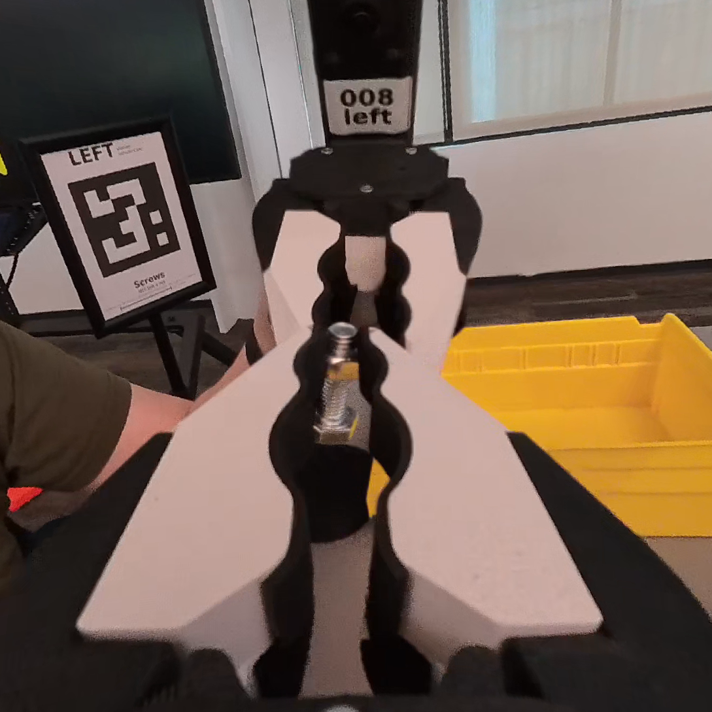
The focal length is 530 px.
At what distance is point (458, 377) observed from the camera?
23.17 inches

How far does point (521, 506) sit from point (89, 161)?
2.983ft

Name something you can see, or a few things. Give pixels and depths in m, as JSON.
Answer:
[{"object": "bolt", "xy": [333, 398], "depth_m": 0.140}]

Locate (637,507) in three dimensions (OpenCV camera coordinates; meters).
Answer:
(0.215, 0.117, 0.401)

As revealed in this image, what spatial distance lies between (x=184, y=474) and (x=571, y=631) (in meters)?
0.060

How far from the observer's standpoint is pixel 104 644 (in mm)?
61

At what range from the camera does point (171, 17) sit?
1289mm

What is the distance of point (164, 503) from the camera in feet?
0.260

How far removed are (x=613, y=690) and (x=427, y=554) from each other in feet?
0.084

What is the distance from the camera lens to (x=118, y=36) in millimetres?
1323

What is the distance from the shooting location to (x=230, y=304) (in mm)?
2979

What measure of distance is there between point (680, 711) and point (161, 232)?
3.219ft

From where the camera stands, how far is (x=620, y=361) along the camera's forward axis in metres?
0.554

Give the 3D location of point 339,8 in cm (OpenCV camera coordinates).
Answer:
(-0.6, -13.2, 20.6)

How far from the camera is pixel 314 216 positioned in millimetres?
223
